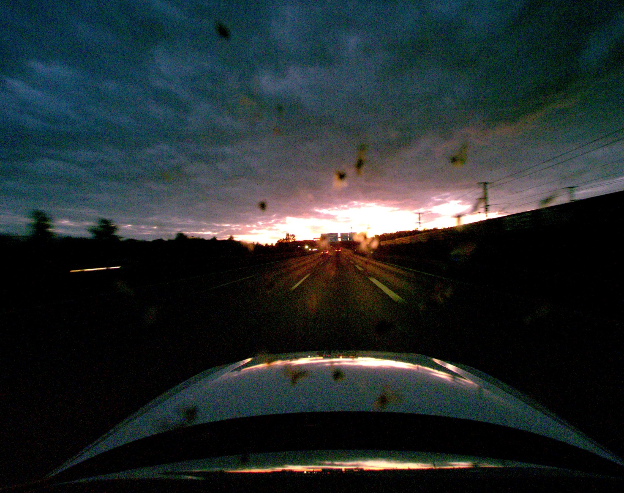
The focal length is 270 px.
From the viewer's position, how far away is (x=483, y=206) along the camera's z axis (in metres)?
51.4

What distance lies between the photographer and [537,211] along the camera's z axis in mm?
26411

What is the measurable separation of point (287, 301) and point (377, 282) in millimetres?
5246

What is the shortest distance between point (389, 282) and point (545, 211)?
2503 centimetres

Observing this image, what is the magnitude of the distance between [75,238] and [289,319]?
172 feet

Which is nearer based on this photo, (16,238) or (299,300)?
(299,300)

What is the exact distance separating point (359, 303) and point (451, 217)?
11544 mm

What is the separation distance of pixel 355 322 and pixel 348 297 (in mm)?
2978

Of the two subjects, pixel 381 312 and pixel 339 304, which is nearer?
pixel 381 312

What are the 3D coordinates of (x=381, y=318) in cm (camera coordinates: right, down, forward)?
(154, 155, 568)

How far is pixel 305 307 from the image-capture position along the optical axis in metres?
7.04

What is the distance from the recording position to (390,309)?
649 centimetres

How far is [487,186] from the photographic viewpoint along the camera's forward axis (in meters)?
50.9

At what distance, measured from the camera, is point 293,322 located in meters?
5.74

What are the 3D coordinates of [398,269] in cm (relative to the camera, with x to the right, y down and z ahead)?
(647, 169, 1945)

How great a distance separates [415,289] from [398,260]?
18185 millimetres

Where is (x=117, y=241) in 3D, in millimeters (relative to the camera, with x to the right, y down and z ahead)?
(-32294, -704, 47782)

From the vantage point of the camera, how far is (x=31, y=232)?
39.8 metres

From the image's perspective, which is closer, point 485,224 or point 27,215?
point 485,224

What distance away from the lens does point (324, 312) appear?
21.1 ft

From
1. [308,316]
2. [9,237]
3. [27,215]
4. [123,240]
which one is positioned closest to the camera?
[308,316]

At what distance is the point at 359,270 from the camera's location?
61.9ft

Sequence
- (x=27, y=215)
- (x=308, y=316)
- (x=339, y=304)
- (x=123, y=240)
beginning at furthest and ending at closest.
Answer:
(x=123, y=240) → (x=27, y=215) → (x=339, y=304) → (x=308, y=316)
